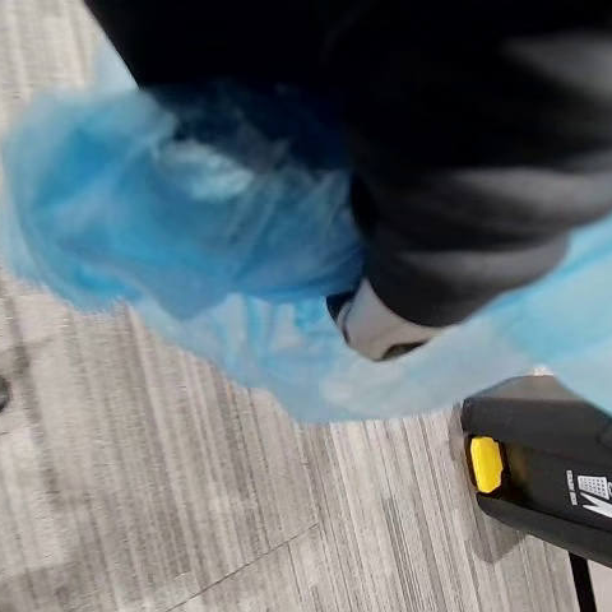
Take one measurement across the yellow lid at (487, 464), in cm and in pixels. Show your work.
Actual span ≈ 12.8 cm
Edges: (483, 437), (491, 491)
Apparent span = sqrt((491 - 483)^2 + (491 - 437)^2) = 55 px
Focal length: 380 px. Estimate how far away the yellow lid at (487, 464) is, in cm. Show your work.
Distance from the camera = focal length * actual span / apparent span = 380 * 12.8 / 55 = 88.4 cm
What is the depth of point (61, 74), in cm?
53.6
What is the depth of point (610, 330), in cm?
12.2
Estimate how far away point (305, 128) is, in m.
0.074
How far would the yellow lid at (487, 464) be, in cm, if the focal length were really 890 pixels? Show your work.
Distance from the camera = focal length * actual span / apparent span = 890 * 12.8 / 55 = 207.1 cm
